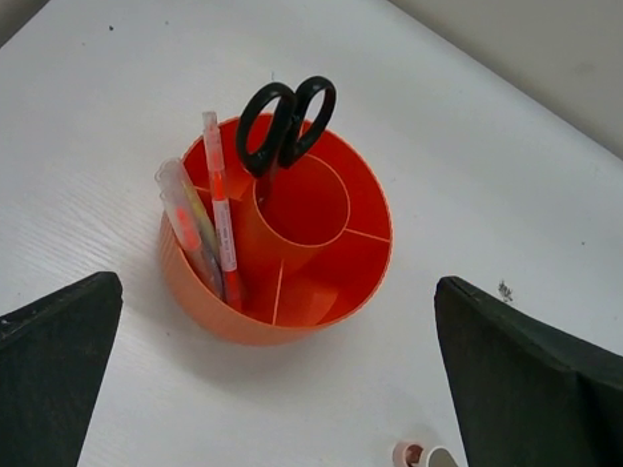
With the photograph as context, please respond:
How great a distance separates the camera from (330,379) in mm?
399

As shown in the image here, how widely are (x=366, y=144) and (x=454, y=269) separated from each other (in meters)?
0.142

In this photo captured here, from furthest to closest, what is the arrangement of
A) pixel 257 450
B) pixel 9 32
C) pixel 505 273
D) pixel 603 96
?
pixel 603 96, pixel 505 273, pixel 9 32, pixel 257 450

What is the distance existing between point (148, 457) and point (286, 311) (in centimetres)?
13.4

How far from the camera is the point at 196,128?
43.3 cm

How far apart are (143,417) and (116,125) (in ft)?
0.727

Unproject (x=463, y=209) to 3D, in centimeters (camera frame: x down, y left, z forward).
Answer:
(-2.3, -14.9, 51.3)

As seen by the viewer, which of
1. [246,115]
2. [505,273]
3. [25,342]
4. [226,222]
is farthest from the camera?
[505,273]

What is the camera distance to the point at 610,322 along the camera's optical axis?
1.752ft

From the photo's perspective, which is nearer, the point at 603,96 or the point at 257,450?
the point at 257,450

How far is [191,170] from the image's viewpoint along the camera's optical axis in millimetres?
324

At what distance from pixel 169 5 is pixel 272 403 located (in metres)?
0.359

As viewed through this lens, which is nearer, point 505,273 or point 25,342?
point 25,342

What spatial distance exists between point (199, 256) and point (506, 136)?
0.411 m

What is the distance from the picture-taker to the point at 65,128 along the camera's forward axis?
1.279ft

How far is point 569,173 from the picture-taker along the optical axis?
59.5 centimetres

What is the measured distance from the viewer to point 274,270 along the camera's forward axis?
321 millimetres

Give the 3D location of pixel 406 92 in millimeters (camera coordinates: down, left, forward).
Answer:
(-147, -99, 542)

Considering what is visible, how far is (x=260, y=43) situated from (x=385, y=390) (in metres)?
0.333

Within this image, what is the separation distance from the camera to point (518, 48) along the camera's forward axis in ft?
1.917

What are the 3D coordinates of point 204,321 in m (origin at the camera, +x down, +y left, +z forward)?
(0.057, 0.069, 0.335)

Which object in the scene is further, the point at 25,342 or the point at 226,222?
the point at 226,222

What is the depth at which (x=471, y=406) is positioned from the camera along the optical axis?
0.393 ft
